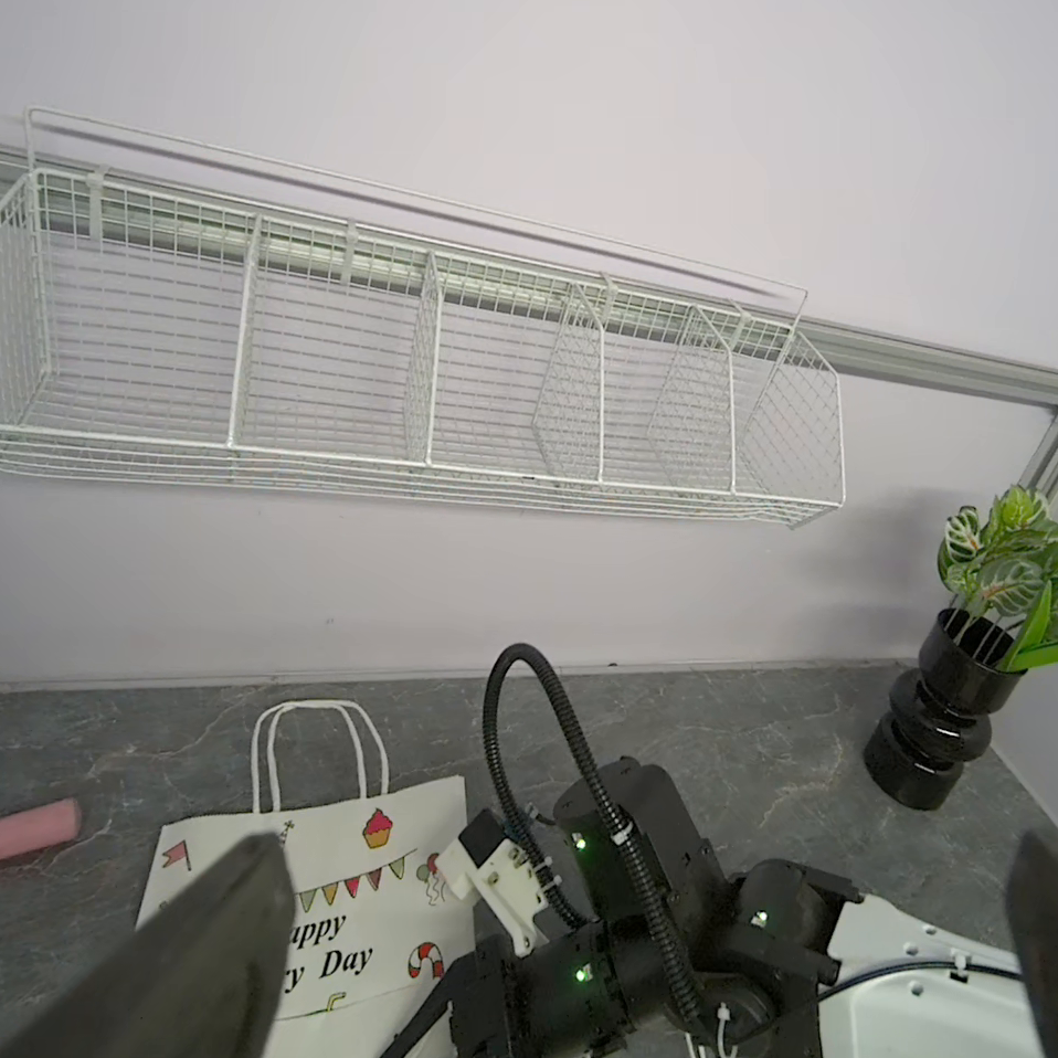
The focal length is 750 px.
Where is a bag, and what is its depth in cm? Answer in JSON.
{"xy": [378, 939], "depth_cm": 51.2}
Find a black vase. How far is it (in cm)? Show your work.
Position in the image: (930, 736)
Edges: (900, 802), (985, 620)
Span in pixels = √((985 − 900)² + (802 − 620)²) = 201 px
Physical span ≈ 19.6 cm
Depth = focal length × physical span ÷ span in pixels = 750 × 19.6 ÷ 201 = 73.1 cm
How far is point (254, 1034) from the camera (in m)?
0.087
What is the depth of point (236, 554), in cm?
62.9
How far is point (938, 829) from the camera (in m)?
0.756
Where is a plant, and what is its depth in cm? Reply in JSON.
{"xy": [1018, 565], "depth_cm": 71.2}
